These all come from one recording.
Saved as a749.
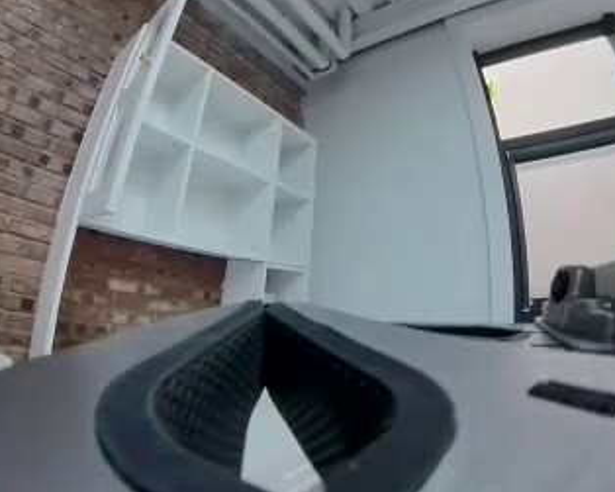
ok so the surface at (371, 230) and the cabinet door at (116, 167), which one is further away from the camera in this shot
The surface at (371, 230).

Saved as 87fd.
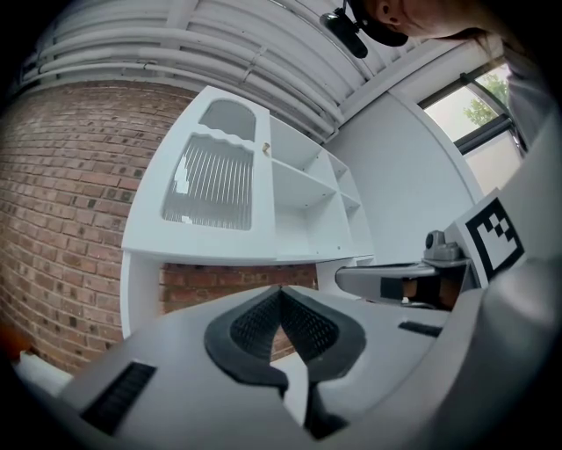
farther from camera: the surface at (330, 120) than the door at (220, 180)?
Yep.

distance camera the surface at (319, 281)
Roughly 0.68 m.

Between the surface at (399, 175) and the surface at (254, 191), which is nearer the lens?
The surface at (254, 191).

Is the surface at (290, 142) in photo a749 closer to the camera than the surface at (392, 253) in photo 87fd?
Nope.

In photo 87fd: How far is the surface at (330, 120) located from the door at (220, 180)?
Roughly 1.57 m.

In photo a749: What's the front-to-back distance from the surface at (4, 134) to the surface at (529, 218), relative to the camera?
Roughly 0.92 m.

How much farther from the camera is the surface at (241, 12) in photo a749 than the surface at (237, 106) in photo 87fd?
0.85 m.

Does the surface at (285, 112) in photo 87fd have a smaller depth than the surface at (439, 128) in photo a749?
Yep.

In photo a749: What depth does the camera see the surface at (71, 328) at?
Roughly 0.86 m.

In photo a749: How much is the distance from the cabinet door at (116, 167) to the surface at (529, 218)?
Roughly 1.93 m.

